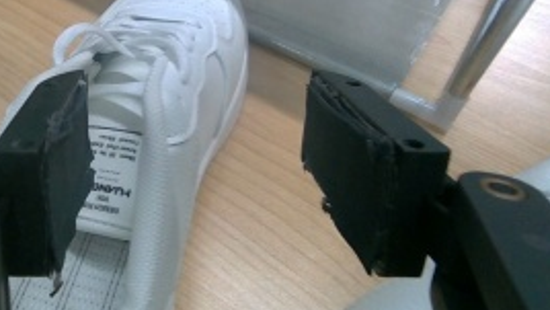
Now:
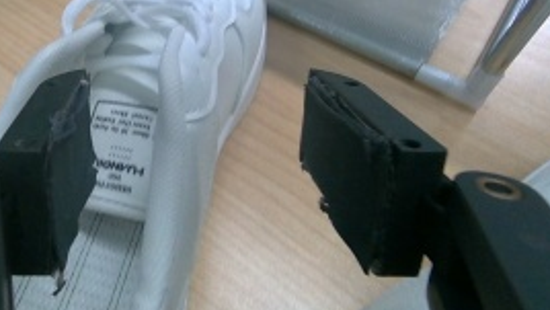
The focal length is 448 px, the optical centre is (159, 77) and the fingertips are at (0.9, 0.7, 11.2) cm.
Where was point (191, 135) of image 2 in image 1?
[172, 158]
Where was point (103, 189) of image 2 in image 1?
[92, 211]
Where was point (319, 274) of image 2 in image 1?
[299, 290]
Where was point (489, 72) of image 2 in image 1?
[457, 94]
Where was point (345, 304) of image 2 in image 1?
out of view
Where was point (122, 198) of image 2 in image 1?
[109, 218]
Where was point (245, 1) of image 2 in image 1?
[226, 30]
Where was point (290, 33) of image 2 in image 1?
[271, 59]
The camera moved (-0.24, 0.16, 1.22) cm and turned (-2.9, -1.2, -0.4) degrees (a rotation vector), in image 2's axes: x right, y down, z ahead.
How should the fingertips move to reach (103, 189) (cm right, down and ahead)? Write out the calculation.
Match in image 1: (92, 211)
Lens distortion: small
Without the rotation = (92, 211) rotated by (2.9, 1.2, 0.4) degrees = (102, 186)
Shift in y = 186 - 189 = -3 px, too small to triangulate
Depth by eye ≈ 18.7 cm
Right of the camera = (x - centre x) · depth / focal length = (103 - 159) · 18.7 / 448 = -2.3 cm
Down from the camera = (y - centre y) · depth / focal length = (189 - 77) · 18.7 / 448 = 4.7 cm
From the fingertips = (right, down, depth) - fingertips = (-2.3, 4.7, 18.7) - (0.9, 0.7, 11.2) = (-3.2, 4.0, 7.5) cm
Between the fingers? no
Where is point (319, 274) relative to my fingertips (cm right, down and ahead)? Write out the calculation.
Match in image 1: (299, 290)
Lens distortion: small
Without the rotation = (299, 290) rotated by (2.9, 1.2, 0.4) degrees = (305, 265)
Shift in x = 305 - 319 = -14 px
Pixels from centre = 305 - 159 = 146 px
Depth = (focal length · move right - pixels from centre · move ahead) / shift = (448 · (-0.24) - 146 · 1.22) / (-14) = (-107.52 - 178.12) / (-14) = -285.64 / (-14) = 20.4 cm
Right of the camera = (x - centre x) · depth / focal length = (319 - 159) · 20.4 / 448 = 7.3 cm
Down from the camera = (y - centre y) · depth / focal length = (274 - 77) · 20.4 / 448 = 9.0 cm
From the fingertips = (right, down, depth) - fingertips = (7.3, 9.0, 20.4) - (0.9, 0.7, 11.2) = (6.4, 8.3, 9.2) cm
Between the fingers? no
